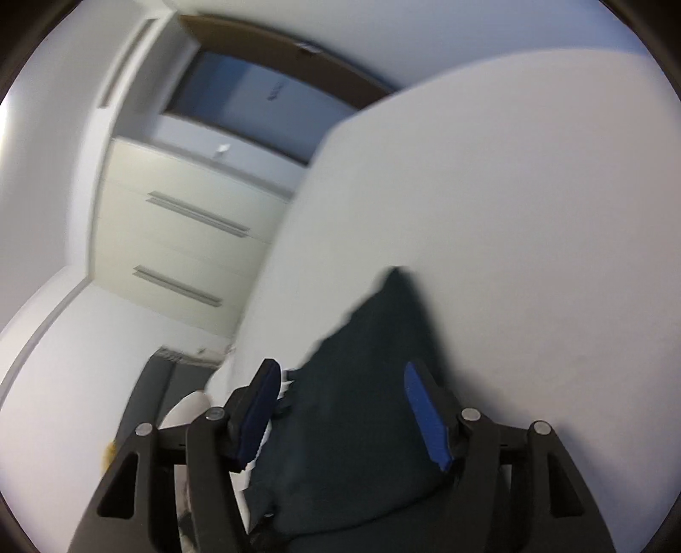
**From the camera, how far is the spot at 224,389? Report lengths in centimeters.**
131.2

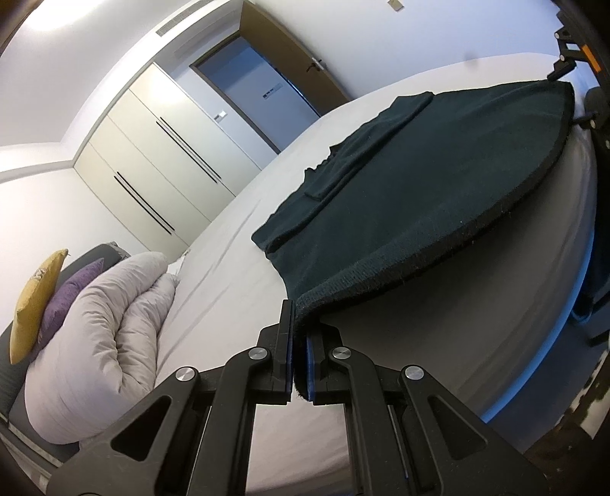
**From the camera, how far is the spot at 268,300? Report lengths in centimeters.**
36.2

